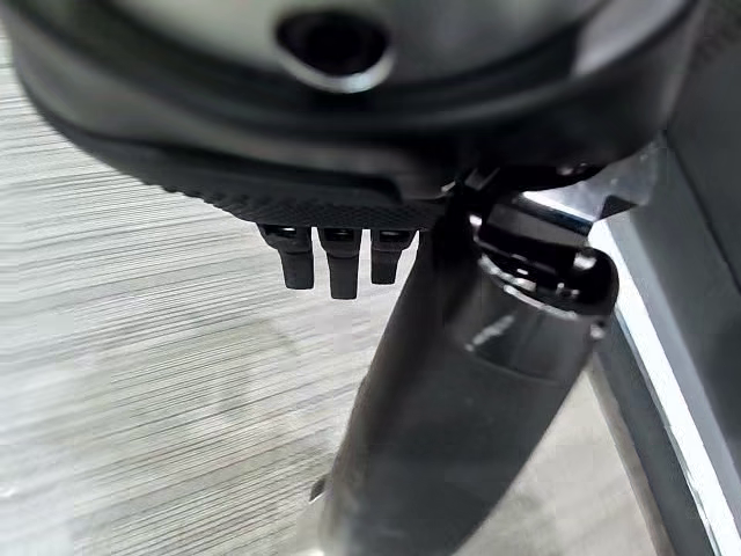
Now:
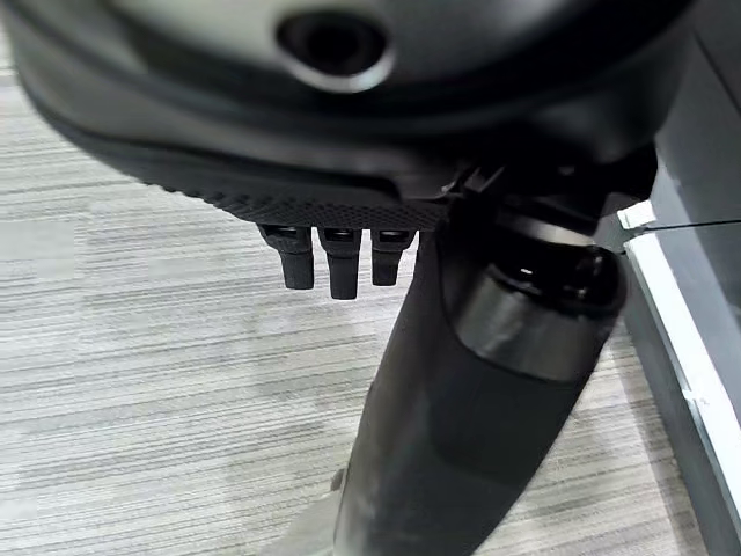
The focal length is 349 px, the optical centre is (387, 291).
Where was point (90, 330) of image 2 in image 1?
[30, 237]
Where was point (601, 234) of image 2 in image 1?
hidden
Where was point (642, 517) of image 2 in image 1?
hidden
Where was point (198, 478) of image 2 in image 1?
[179, 354]
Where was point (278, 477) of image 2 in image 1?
[255, 343]
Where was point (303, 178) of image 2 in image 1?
on the gripper
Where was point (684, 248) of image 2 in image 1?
hidden
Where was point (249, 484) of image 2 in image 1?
[229, 352]
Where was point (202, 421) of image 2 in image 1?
[171, 306]
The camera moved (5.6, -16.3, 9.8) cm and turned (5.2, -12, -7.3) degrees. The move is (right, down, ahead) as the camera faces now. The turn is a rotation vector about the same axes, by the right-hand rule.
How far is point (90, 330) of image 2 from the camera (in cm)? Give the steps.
Same point in image 1: (30, 237)
Lens distortion: small
With the camera's turn undone = (30, 237) rotated by (-5.2, 12, 7.3) degrees = (164, 242)
Disparity in y = 242 - 330 = -88 px
Pixels from centre = 242 - 291 = -49 px
Depth = (focal length · move down - pixels from centre · move ahead) / disparity = (349 · (-16.3) - (-49) · 9.8) / (-88) = (-5688.7 - (-480.2)) / (-88) = -5208.5 / (-88) = 59.2 cm
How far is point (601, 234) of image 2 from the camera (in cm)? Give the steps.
Same point in image 1: hidden, so can't triangulate
Depth by eye ≈ 72.1 cm
